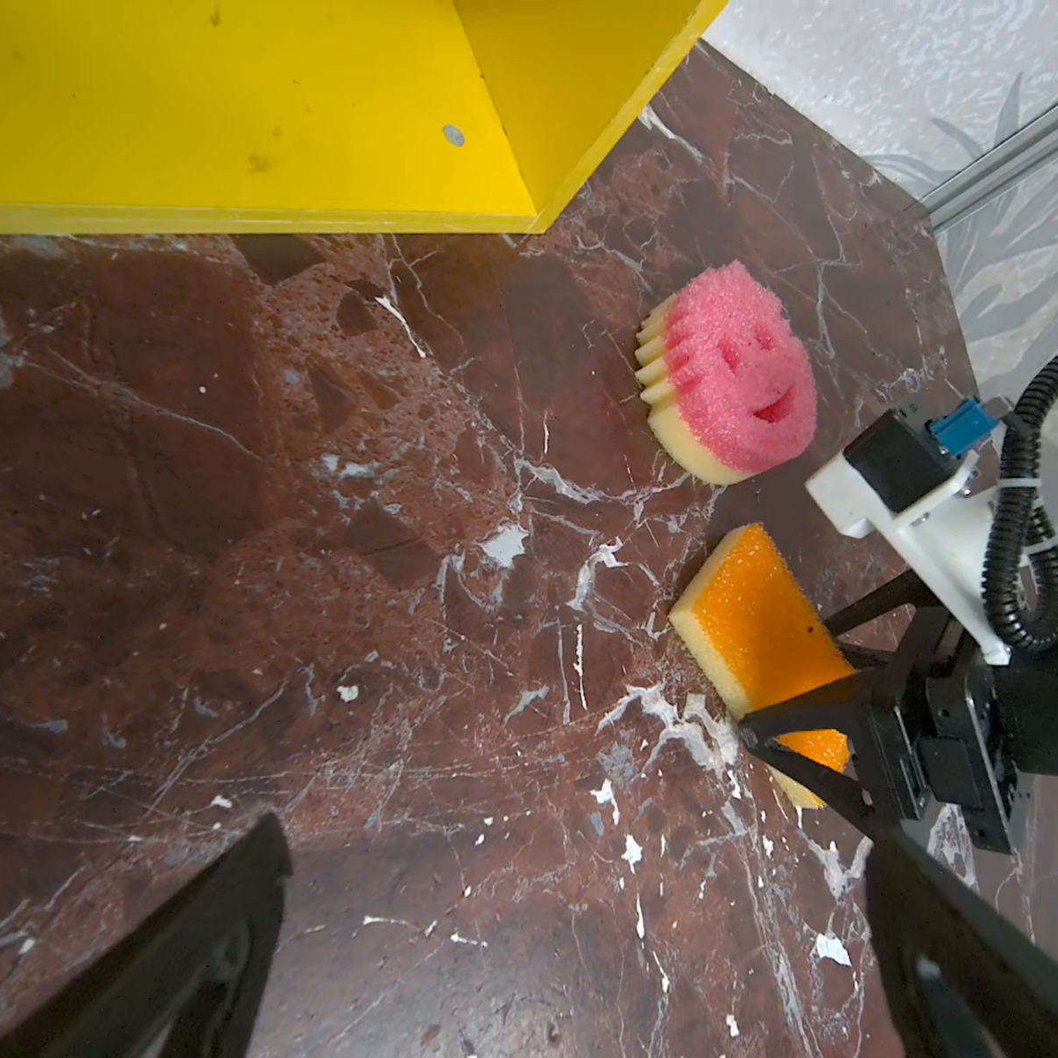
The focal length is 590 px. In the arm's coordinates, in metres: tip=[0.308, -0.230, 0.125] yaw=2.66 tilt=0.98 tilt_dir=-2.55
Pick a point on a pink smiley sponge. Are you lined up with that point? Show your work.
Pink smiley sponge: at (726, 368)
Where the gripper would land if lowered vertically: (351, 820)
Offset right in the image ≈ 0.143 m
Offset up in the image ≈ 0.181 m
Image right, in the arm's axes = (cos(yaw), sin(yaw)) = (cos(2.66), sin(2.66)) = (-0.886, 0.463)
Image up, in the arm's axes = (-sin(yaw), cos(yaw)) = (-0.463, -0.886)
Move = offset right × image right + offset up × image up = 0.143 × (-0.886, 0.463) + 0.181 × (-0.463, -0.886) = (-0.211, -0.094) m
New position = tip + move = (0.308, -0.230) + (-0.211, -0.094) = (0.097, -0.324) m
Distance to move = √((-0.211)² + (-0.094)²) = 0.231 m
Lined up (within 0.02 m)? 0.231 ≥ 0.02, so no
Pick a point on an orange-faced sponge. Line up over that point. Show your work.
Orange-faced sponge: at (744, 619)
Where the gripper would land if lowered vertically: (351, 820)
Offset right in the image ≈ 0.168 m
Offset up in the image ≈ 0.073 m
Image right, in the arm's axes = (cos(yaw), sin(yaw)) = (cos(2.66), sin(2.66)) = (-0.886, 0.463)
Image up, in the arm's axes = (-sin(yaw), cos(yaw)) = (-0.463, -0.886)
Move = offset right × image right + offset up × image up = 0.168 × (-0.886, 0.463) + 0.073 × (-0.463, -0.886) = (-0.183, 0.013) m
New position = tip + move = (0.308, -0.230) + (-0.183, 0.013) = (0.125, -0.217) m
Distance to move = √((-0.183)² + 0.013²) = 0.183 m
Lined up already (within 0.02 m)? 0.183 ≥ 0.02, so no
